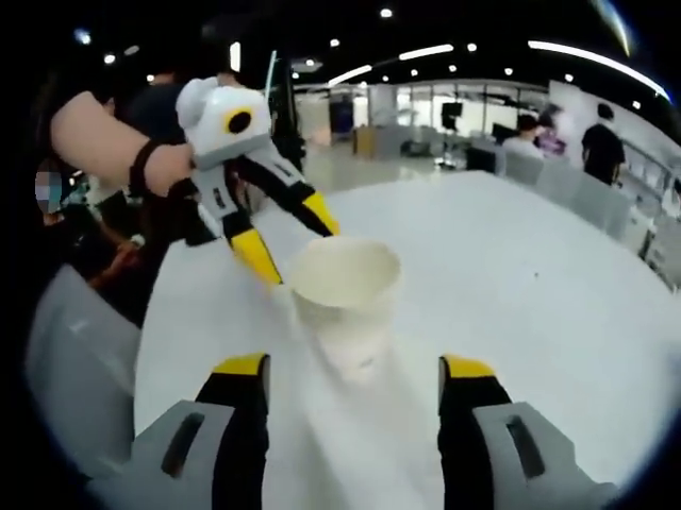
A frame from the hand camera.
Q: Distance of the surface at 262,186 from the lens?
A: About 8.5 in
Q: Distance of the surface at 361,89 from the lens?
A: About 167.3 in
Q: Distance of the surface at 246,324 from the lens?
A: About 9.5 in
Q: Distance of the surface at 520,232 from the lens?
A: About 15.9 in
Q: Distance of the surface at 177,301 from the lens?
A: About 10.7 in
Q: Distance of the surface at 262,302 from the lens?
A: About 10.8 in
